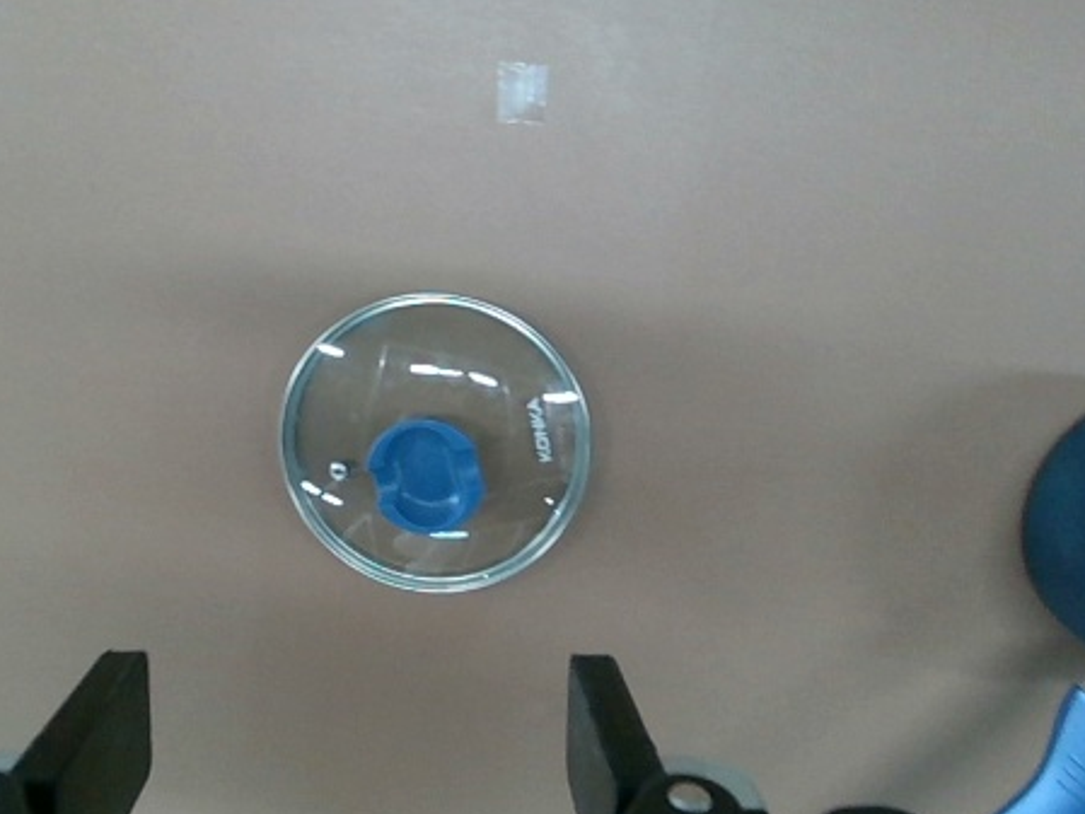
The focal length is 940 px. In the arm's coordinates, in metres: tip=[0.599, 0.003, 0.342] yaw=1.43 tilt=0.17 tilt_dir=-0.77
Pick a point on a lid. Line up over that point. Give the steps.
Lid: at (436, 472)
Spot straight below the gripper: (463, 306)
Gap right in the image: about -0.012 m
Gap up in the image: about -0.073 m
Image right, in the arm's axes = (cos(yaw), sin(yaw)) = (cos(1.43), sin(1.43)) = (0.140, 0.990)
Image up, in the arm's axes = (-sin(yaw), cos(yaw)) = (-0.990, 0.140)
Move = gap right * image right + gap up * image up = -0.012 * (0.140, 0.990) + (-0.073) * (-0.990, 0.140) = (0.071, -0.022) m
Target = tip + move = (0.599, 0.003) + (0.071, -0.022) = (0.670, -0.019) m
Distance to move = sqrt(0.071^2 + (-0.022)^2) = 0.074 m
Lined up to begin with (within 0.02 m)? 0.074 >= 0.02, so no
